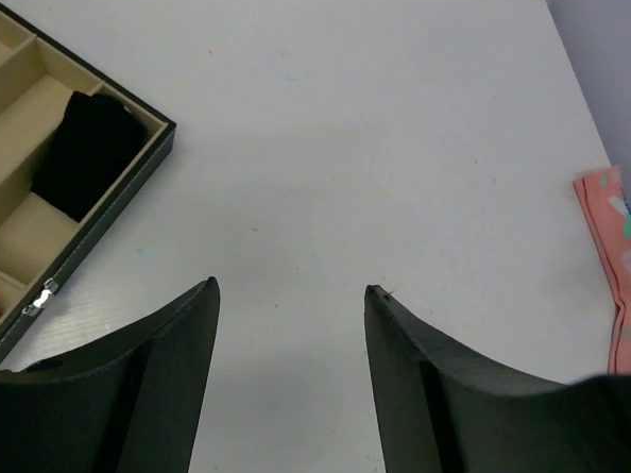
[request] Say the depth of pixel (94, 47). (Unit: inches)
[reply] Approximately 15.0 inches
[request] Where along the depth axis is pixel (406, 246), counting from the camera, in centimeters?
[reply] Approximately 46.4 centimeters
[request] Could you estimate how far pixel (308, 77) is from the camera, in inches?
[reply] Approximately 18.5 inches
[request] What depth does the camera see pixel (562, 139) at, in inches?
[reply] Approximately 24.7 inches
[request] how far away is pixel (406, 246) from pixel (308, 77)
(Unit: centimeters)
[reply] Approximately 21.9 centimeters
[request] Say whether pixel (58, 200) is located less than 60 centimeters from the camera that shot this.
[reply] Yes
